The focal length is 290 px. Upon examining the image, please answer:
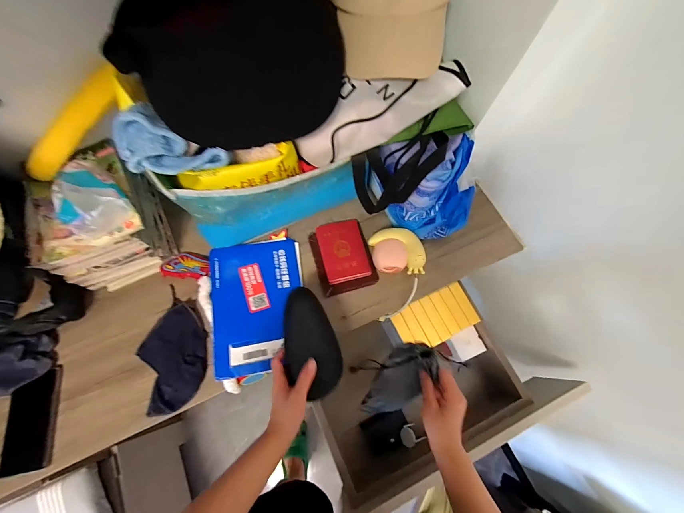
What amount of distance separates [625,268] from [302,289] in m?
0.74

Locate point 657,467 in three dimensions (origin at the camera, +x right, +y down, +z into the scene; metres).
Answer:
(0.640, 0.428, 0.587)

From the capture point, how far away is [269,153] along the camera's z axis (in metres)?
0.43

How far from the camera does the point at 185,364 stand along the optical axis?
0.53 m

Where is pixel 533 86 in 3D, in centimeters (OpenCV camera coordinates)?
(33.9, -30.0, 51.1)

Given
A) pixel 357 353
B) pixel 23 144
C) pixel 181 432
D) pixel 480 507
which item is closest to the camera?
pixel 480 507

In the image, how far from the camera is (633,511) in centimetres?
66.7

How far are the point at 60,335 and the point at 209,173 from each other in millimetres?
457

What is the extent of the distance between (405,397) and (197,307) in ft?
1.41

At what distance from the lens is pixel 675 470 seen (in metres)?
0.55

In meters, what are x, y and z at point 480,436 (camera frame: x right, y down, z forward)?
(0.264, 0.344, 0.553)

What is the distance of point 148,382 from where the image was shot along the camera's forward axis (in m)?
0.54

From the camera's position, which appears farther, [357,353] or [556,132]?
[357,353]

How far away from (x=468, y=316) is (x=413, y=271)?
0.544 feet

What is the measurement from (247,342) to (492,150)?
0.65m

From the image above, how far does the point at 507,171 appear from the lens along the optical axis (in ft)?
2.10

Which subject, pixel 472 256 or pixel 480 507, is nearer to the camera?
pixel 480 507

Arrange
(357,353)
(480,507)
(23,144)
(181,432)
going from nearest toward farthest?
(480,507) < (23,144) < (357,353) < (181,432)

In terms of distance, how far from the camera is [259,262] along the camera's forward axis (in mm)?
607

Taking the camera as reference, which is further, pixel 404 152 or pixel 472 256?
pixel 472 256

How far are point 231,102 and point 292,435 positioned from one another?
0.49m

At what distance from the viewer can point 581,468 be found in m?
0.78

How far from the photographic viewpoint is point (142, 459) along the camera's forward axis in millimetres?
925
